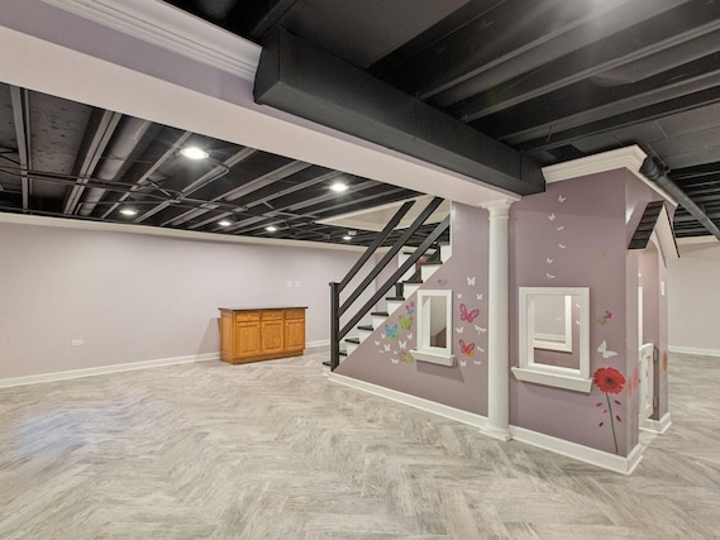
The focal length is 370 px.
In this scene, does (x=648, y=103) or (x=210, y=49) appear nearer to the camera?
(x=210, y=49)

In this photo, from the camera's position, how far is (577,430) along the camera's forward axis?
10.3 feet

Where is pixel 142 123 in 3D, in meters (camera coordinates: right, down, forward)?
(-1.42, -0.96, 2.42)

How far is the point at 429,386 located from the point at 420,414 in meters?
0.32

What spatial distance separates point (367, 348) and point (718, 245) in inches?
309

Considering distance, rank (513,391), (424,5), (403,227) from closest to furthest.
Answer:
1. (424,5)
2. (513,391)
3. (403,227)

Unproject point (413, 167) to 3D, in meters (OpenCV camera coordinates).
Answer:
(0.35, -0.67, 2.46)

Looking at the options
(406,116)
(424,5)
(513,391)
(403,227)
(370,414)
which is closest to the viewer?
(424,5)

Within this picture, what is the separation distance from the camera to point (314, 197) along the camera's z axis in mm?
4467

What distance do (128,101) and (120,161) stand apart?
198cm

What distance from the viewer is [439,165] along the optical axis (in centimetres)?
249

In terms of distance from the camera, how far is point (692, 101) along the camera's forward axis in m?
2.21

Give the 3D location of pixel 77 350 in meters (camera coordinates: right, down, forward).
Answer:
(-4.41, 1.27, 5.77)

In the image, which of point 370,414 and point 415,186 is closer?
point 415,186

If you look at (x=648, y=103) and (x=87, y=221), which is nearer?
(x=648, y=103)

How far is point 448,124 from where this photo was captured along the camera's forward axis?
2.30 meters

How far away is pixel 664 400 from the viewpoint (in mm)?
3945

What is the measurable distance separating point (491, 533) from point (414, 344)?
2.40 meters

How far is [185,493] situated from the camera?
2.55 meters

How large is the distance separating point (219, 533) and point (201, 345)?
17.7ft

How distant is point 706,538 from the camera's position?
2181mm

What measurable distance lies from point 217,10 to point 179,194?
3023mm

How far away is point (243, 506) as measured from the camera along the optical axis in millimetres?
2420
